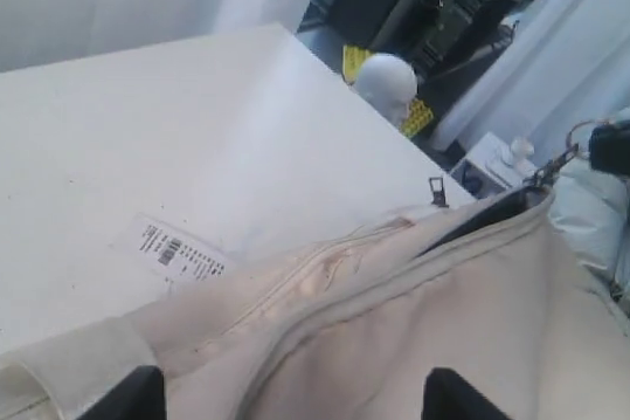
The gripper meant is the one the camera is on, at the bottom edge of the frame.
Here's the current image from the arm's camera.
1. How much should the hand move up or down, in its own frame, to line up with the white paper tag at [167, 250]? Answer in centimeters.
Go 10.2 cm down.
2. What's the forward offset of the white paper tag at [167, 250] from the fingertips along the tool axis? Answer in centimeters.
Looks like 37.2 cm.
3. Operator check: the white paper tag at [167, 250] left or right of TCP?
I'm going with left.
